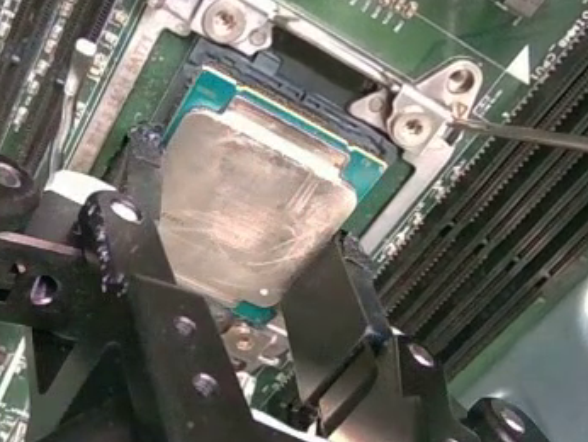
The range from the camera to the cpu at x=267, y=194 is 14.4 cm.
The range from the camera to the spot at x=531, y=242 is 17.6 cm.
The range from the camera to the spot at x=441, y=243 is 17.1 cm.
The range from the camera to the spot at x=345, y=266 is 14.4 cm.
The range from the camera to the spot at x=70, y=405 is 8.9 cm.
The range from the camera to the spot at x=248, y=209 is 14.6 cm.
